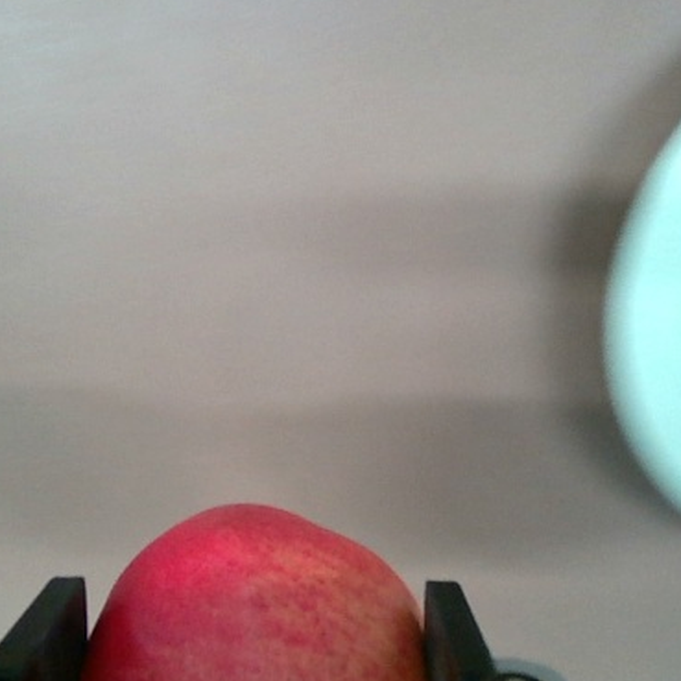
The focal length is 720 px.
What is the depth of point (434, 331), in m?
0.284
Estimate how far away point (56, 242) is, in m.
0.284
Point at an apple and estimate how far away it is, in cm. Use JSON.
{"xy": [255, 657], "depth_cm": 12.7}
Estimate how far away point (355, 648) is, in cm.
13.1
